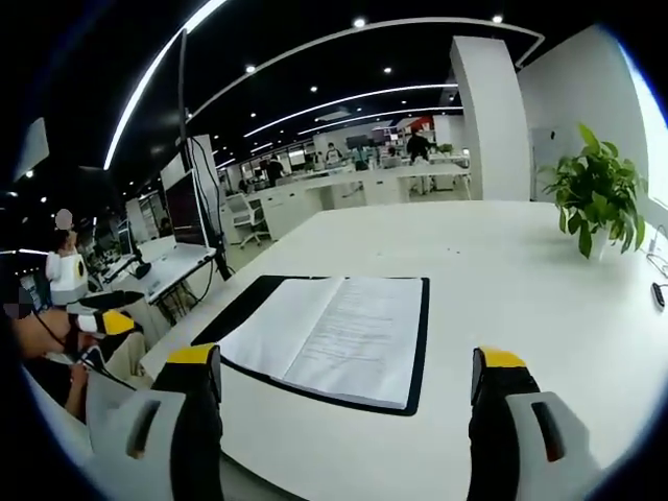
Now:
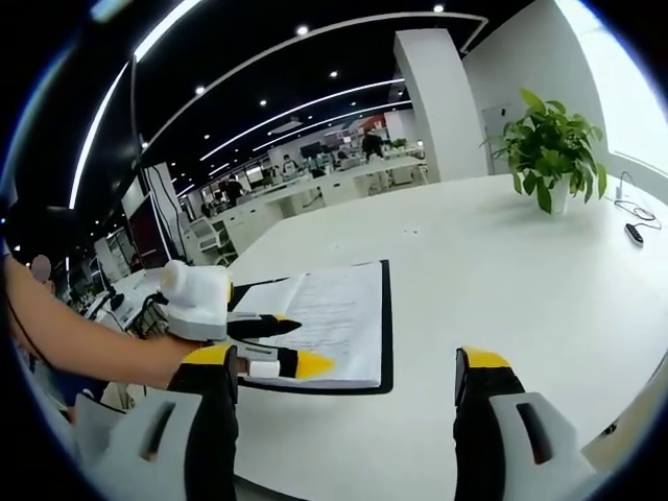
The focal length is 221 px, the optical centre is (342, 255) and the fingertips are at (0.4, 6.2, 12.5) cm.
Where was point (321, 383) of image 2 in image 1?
[349, 397]
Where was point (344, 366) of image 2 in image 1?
[376, 385]
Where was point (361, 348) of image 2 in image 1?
[394, 369]
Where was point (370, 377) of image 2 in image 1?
[397, 399]
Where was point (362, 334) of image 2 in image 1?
[397, 354]
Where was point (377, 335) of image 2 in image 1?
[410, 357]
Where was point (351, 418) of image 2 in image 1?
[373, 433]
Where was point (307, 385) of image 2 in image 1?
[335, 396]
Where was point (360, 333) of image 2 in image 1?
[395, 353]
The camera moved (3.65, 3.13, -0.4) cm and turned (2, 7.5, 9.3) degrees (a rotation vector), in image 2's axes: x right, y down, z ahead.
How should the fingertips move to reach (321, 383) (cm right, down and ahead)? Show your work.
Same point in image 1: (349, 397)
Lens distortion: too large to triangulate
Depth ~ 24.7 cm
Right of the camera ~ -2.6 cm
Down from the camera ~ 16.4 cm
Offset = (right, down, depth) - fingertips = (-2.6, 16.4, 24.7) - (0.4, 6.2, 12.5) = (-3.0, 10.2, 12.2) cm
Between the fingers? no
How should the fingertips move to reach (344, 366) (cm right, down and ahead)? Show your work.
Same point in image 1: (376, 385)
Lens distortion: too large to triangulate
Depth ~ 25.7 cm
Right of the camera ~ 0.3 cm
Down from the camera ~ 14.3 cm
Offset = (right, down, depth) - fingertips = (0.3, 14.3, 25.7) - (0.4, 6.2, 12.5) = (-0.1, 8.1, 13.2) cm
Between the fingers? no
